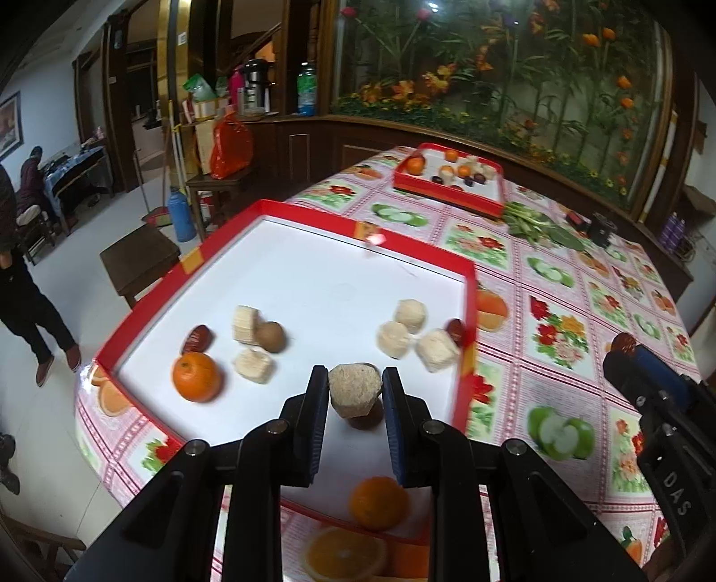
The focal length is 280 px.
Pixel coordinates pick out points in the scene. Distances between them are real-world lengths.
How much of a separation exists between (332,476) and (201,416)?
0.294 ft

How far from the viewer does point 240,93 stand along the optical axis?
1.150m

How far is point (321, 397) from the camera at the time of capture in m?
0.093

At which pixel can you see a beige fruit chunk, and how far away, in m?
(355, 388), 0.119 m

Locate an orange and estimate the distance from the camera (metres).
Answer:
[197, 376], 0.138 metres

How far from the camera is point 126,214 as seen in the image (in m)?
1.789

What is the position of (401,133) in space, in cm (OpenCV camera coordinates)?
(20.9, -76.0, 105.5)

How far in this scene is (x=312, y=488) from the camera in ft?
0.418

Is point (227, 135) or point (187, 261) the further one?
point (227, 135)

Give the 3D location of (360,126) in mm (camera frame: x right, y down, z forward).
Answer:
(28, -822, 1097)

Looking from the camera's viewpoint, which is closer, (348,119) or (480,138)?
(480,138)

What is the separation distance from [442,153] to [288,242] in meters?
0.496

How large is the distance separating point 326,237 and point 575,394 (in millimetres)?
296

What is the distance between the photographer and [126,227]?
164.1 cm

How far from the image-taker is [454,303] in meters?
0.244

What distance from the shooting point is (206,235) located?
135.0cm

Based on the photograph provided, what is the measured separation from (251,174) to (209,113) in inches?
24.98

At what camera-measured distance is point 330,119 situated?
1097 mm

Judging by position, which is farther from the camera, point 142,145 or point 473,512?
point 142,145
